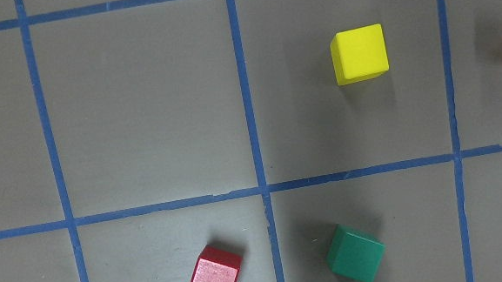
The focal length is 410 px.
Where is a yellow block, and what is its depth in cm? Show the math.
Position in the image: (358, 51)
Edges: (332, 60), (386, 49)
Span in pixels = √((386 - 332)² + (60 - 49)²) = 55 px
Actual span ≈ 5.9 cm
Depth = focal length × actual span / span in pixels = 410 × 5.9 / 55 = 44.0 cm
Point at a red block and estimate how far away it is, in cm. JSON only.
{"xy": [217, 265], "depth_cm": 45.4}
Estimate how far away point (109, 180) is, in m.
0.483
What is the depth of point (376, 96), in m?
0.481
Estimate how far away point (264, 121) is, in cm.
48.0
